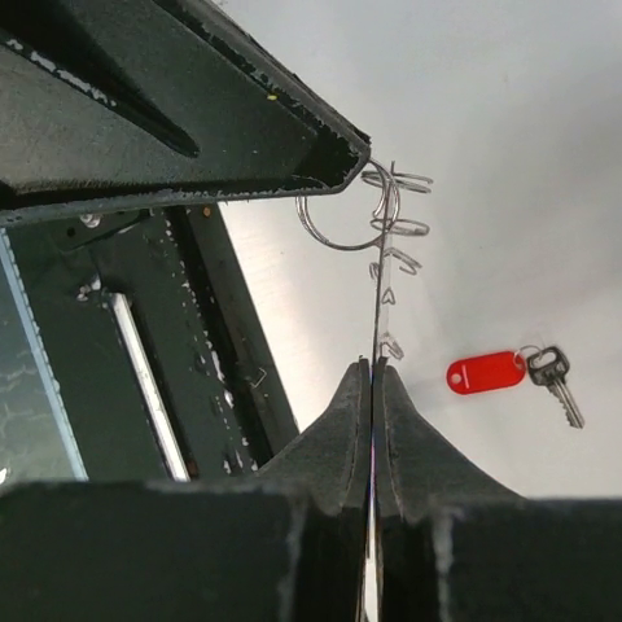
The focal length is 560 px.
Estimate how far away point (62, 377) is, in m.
0.387
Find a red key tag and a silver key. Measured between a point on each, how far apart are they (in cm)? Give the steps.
Red key tag: pixel (489, 372), depth ~ 34.6 cm
Silver key: pixel (546, 366), depth ~ 34.1 cm
Difference in the image plane ~ 3.4 cm
Depth difference = 34.6 - 34.1 = 0.5 cm
Total distance = sqrt(difference in the image plane**2 + depth difference**2) = sqrt(3.4**2 + 0.5**2) = 3.4 cm
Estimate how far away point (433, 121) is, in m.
0.352
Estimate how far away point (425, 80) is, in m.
0.352
